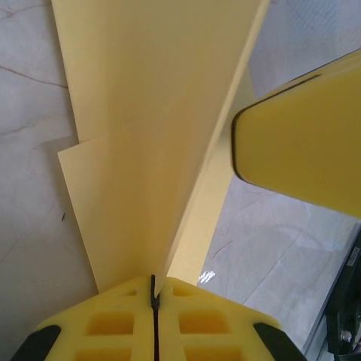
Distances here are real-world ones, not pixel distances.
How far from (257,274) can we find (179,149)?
9.7 cm

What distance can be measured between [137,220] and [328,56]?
9.85 inches

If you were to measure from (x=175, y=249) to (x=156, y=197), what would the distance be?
0.023 metres

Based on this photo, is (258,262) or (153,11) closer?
(153,11)

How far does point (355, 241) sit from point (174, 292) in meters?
0.384

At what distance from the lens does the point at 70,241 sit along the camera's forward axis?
0.075m

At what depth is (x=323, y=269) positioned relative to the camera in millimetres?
276

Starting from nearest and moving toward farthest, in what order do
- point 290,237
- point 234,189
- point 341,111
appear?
1. point 341,111
2. point 234,189
3. point 290,237

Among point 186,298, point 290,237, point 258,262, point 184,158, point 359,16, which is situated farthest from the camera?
point 359,16

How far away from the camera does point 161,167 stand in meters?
0.100

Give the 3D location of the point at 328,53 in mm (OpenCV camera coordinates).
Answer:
(125, -109, 262)

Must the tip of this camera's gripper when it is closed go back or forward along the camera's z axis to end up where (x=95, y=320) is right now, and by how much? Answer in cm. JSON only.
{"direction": "back", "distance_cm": 2.6}

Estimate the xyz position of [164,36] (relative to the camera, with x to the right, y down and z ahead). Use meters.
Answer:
(-0.006, -0.049, 0.099)

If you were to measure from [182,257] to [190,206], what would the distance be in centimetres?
1.9

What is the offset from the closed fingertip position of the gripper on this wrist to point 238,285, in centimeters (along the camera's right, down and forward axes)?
(3.6, 1.7, 5.7)

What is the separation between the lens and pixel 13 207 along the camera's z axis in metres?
0.064

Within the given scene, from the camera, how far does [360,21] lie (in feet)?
1.196

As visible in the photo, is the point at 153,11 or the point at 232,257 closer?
the point at 153,11

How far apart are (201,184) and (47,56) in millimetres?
72

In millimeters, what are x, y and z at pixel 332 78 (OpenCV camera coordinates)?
(25, -17, 51)

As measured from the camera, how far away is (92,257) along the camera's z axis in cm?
8.0

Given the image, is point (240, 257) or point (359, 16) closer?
point (240, 257)

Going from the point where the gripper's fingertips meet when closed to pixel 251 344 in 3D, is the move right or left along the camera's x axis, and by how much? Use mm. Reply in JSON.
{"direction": "right", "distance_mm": 21}

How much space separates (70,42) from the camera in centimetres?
7.2

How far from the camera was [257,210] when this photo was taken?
164mm

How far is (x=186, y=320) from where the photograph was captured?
6.9 cm

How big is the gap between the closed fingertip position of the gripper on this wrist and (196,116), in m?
0.066
